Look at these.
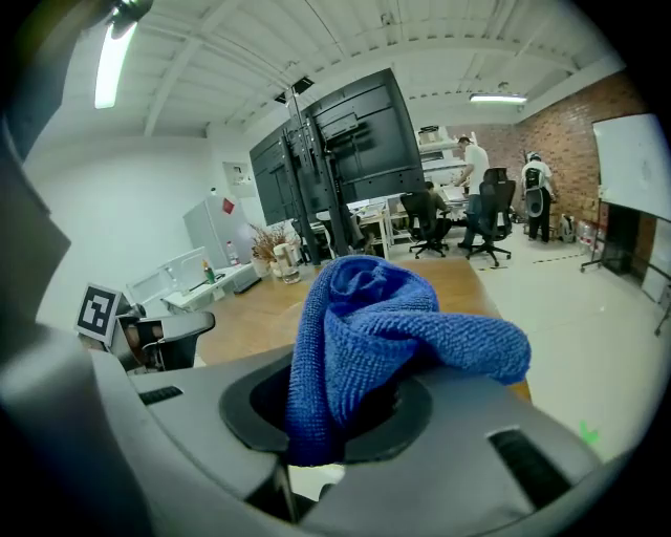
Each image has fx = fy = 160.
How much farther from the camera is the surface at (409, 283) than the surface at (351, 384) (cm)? 3.7 centimeters
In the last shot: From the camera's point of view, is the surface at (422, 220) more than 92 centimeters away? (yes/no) yes
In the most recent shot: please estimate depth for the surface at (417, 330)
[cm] 6.5 centimeters
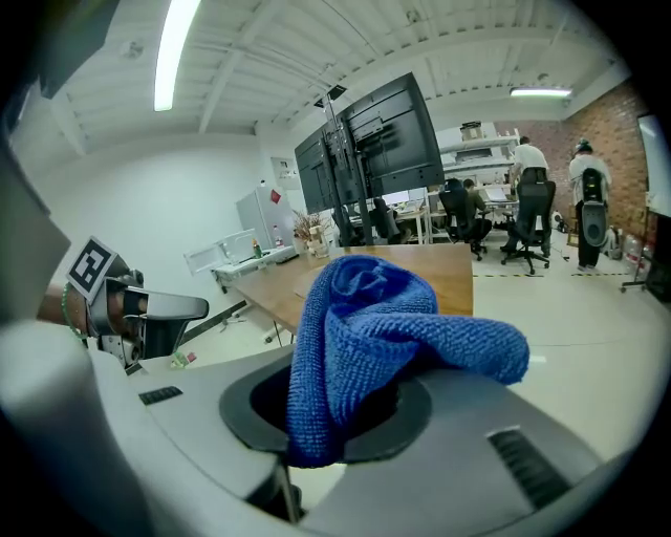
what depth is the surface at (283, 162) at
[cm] 234.9 centimeters
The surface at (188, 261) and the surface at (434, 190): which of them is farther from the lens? the surface at (434, 190)
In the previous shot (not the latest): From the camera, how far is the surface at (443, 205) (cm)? 194.6 centimeters
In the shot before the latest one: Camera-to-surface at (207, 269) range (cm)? 90.0 centimeters
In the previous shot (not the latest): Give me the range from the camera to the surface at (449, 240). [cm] 257.7 centimeters
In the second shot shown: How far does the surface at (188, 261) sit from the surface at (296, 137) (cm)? 279.6 centimeters
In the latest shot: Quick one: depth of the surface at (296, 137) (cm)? 246.6 centimeters
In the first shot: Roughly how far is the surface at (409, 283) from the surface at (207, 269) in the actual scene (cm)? 118.6 centimeters
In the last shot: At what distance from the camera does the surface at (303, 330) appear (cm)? 7.4 centimeters
